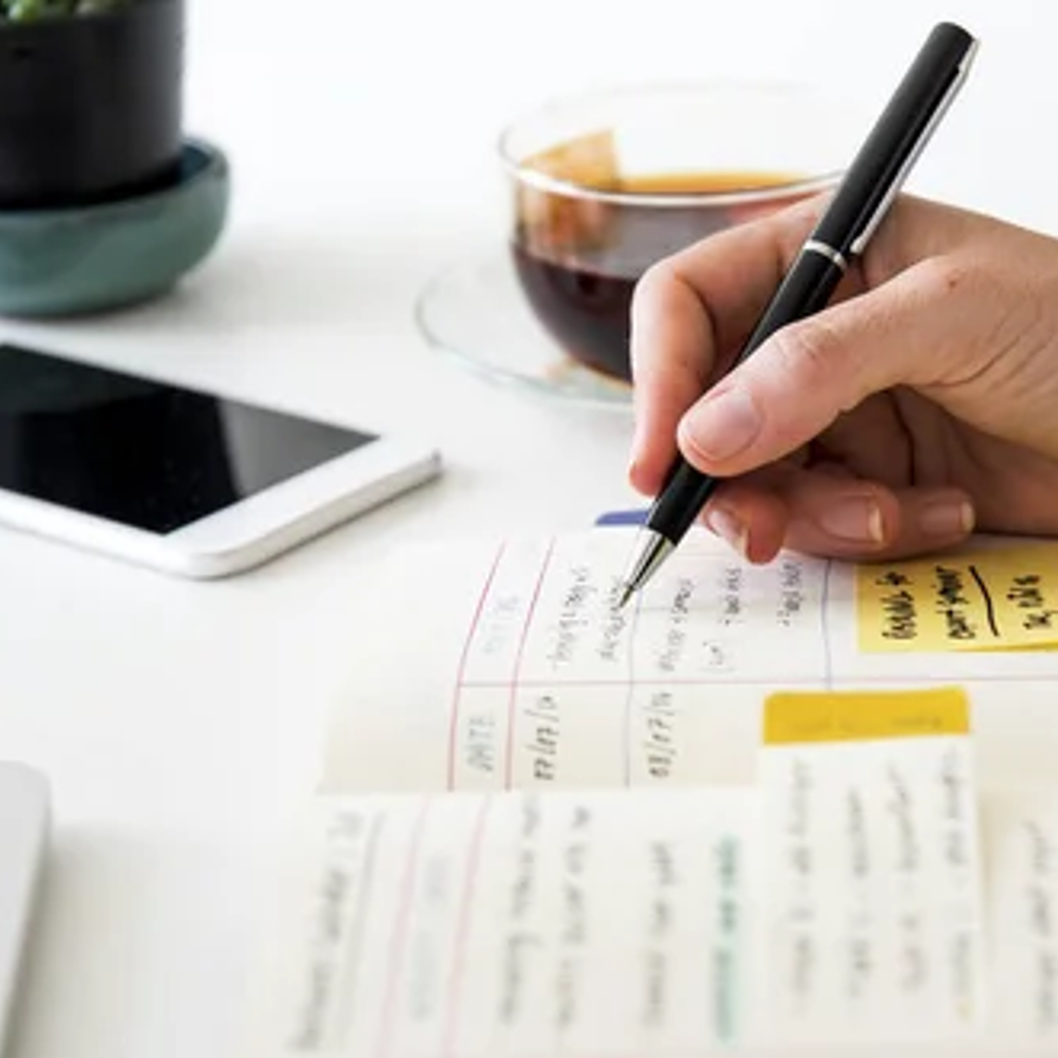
Which is nearer to us in this shot, the glass coffee cup or pixel [39, 682]?
[a] pixel [39, 682] [b] the glass coffee cup
a
Which is nearer to us in this shot, pixel [167, 554] or the teal ceramic dish?
[a] the teal ceramic dish [b] pixel [167, 554]
b
Which is nearer to us in this shot, pixel [145, 171] or the black ballpoint pen?
[a] the black ballpoint pen [b] pixel [145, 171]
a
What distance separates pixel [305, 465] from the camera?
[a] 79.0 cm [b] 159.1 cm
a
How far is the teal ceramic dish at pixel [62, 241] located from the glass coffee cup at pixel [650, 193]?
[a] 140.3 cm [b] 15.1 cm [c] 31.7 cm [d] 66.7 cm
b
